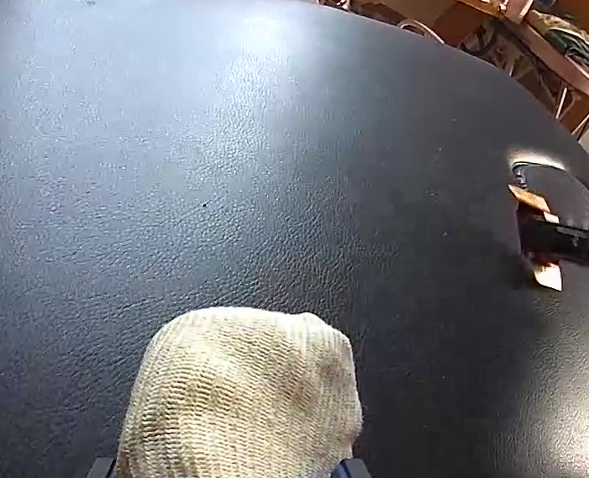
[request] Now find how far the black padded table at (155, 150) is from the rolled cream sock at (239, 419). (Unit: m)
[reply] Roughly 0.152 metres in a straight line.
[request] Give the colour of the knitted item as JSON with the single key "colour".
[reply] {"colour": "cream"}
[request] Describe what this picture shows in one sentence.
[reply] A cream ribbed-knit bundle sits at the bottom of the view over a dark, leather-textured surface, with a dark object and some tan pieces at the right and clutter in the background.
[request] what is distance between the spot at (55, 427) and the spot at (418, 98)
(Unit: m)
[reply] Around 0.365 metres.
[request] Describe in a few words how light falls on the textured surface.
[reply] Bright, with glare patches
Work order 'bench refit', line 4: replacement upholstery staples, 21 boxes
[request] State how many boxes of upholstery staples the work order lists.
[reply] 21 boxes
